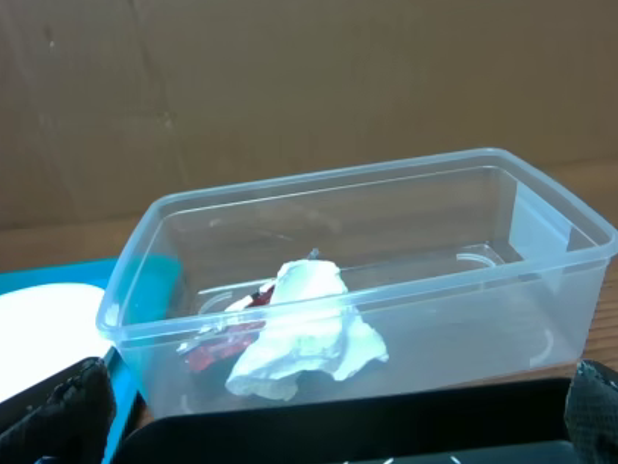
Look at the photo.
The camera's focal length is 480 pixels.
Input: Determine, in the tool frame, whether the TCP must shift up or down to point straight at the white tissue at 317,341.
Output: Down
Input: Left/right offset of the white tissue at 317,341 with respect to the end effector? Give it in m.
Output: Left by 0.013 meters
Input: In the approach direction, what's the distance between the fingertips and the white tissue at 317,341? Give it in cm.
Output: 15.6 centimeters
